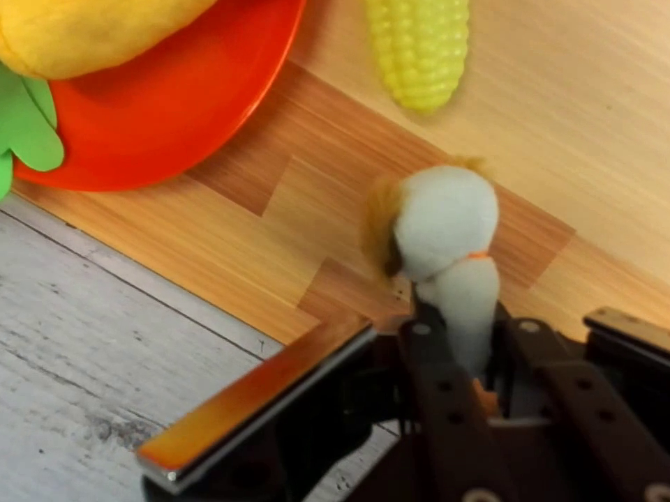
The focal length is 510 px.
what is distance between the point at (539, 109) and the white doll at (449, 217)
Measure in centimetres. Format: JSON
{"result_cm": 6.5}
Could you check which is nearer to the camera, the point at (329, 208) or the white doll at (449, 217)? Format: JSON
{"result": "white doll at (449, 217)"}
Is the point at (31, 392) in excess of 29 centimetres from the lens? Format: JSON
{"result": false}
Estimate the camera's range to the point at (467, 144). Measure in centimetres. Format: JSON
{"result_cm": 18.4}
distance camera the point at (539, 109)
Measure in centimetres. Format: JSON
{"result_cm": 17.3}
